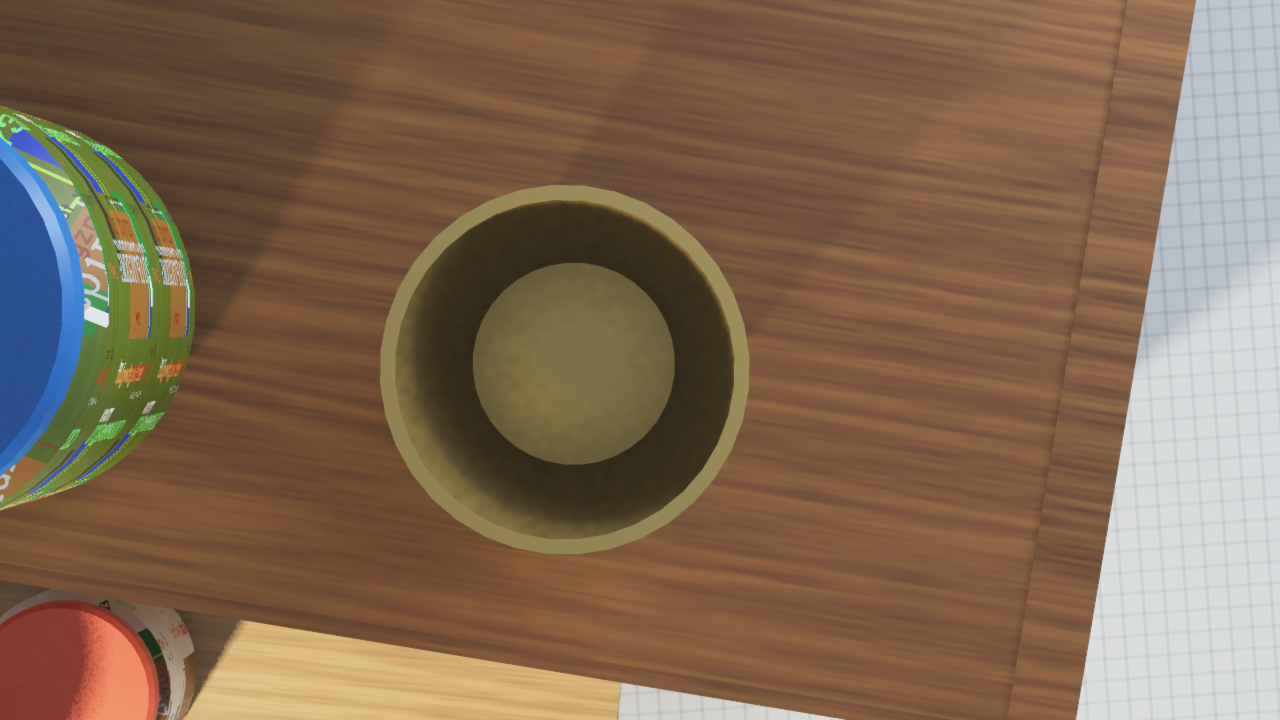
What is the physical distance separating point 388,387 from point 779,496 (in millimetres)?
128

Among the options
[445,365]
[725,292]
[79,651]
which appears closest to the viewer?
[725,292]

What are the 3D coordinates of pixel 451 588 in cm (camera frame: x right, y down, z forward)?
(-4.3, 5.2, 79.0)

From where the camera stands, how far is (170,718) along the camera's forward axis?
50.65 inches

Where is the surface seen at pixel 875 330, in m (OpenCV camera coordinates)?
(0.053, -0.007, 0.789)

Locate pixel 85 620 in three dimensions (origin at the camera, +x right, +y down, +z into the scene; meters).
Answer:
(-0.198, 0.093, 1.250)

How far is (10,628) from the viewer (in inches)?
49.21

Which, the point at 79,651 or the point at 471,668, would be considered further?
the point at 471,668

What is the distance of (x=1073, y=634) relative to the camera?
2.591 feet

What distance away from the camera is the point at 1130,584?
4.434ft

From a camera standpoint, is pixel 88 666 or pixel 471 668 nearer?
pixel 88 666

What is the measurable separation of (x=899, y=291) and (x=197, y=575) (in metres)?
0.171

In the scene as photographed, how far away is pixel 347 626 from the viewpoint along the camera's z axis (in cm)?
79.0

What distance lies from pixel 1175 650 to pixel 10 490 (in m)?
0.772

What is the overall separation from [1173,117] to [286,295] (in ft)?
0.670

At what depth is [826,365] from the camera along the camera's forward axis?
79.0 cm

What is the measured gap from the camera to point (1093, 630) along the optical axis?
1.352 m

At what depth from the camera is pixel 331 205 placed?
2.589ft

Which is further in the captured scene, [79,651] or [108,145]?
[79,651]

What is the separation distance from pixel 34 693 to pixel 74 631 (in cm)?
2.6

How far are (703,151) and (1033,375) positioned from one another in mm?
90

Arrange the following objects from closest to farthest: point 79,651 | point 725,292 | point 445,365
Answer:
point 725,292 → point 445,365 → point 79,651

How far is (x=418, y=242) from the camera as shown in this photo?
2.589ft
